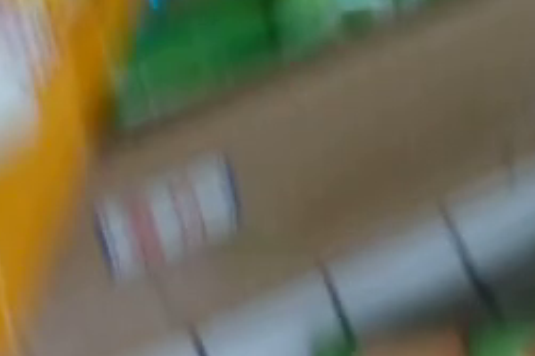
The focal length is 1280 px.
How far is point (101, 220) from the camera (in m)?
0.35
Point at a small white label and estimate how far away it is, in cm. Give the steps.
Pixel: (184, 212)
Opposite edges: (102, 245), (234, 190)
Span in pixels = sqrt((234 - 102)^2 + (245 - 190)^2) = 143 px
Physical span: about 4.1 cm
Distance from the camera = focal length * physical span / span in pixels = 1280 * 4.1 / 143 = 36.7 cm
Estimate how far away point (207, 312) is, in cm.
42.5
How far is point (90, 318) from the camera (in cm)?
39.6
